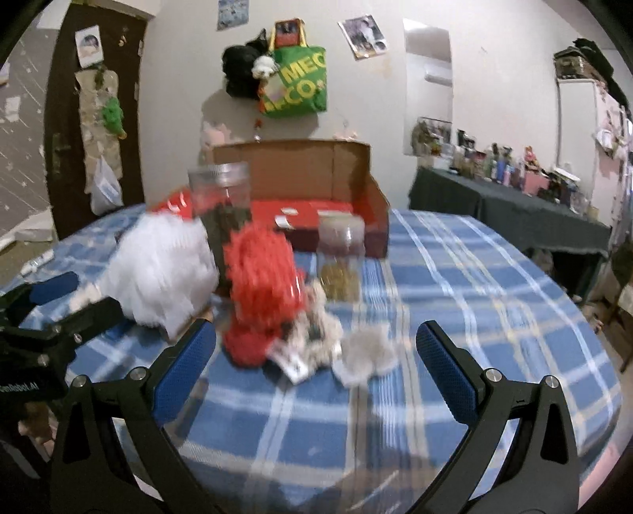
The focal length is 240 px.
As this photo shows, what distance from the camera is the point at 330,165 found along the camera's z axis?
0.505 metres

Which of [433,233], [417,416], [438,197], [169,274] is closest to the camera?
[417,416]

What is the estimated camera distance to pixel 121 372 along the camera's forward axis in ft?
0.428

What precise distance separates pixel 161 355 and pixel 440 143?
1496 mm

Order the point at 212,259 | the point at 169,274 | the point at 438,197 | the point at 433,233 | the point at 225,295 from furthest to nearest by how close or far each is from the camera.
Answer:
1. the point at 438,197
2. the point at 433,233
3. the point at 225,295
4. the point at 212,259
5. the point at 169,274

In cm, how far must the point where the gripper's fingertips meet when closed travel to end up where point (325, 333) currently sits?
4.6

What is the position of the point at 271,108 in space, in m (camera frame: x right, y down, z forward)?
(-0.211, -0.701, 1.036)

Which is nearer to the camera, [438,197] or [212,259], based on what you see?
[212,259]

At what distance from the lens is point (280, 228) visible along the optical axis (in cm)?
29.1

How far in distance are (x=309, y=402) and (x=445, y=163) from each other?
1.359 metres

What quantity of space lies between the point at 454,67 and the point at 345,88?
0.698 metres

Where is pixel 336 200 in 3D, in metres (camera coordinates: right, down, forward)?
(0.049, -0.116, 0.535)

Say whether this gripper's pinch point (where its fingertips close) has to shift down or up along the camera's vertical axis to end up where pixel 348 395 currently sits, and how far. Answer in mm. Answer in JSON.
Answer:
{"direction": "down", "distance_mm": 56}

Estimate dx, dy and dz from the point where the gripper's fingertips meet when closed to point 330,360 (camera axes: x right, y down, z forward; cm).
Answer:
(1.0, 3.5, 2.1)

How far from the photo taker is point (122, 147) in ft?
3.683

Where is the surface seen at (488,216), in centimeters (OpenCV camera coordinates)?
(58.1, -12.0, 66.0)

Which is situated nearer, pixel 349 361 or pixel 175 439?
pixel 175 439

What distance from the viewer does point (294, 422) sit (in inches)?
4.71

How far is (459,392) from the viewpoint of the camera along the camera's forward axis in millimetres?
62

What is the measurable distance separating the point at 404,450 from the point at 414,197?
137.2 cm

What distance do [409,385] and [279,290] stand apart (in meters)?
0.111

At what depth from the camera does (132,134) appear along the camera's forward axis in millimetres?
1182

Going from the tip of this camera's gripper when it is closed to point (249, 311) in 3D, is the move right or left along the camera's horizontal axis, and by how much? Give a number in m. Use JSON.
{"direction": "left", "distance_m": 0.041}

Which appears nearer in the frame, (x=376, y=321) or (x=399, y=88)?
(x=376, y=321)

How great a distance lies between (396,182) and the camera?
4.294ft

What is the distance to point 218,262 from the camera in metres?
0.207

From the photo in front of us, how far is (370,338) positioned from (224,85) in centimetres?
152.4
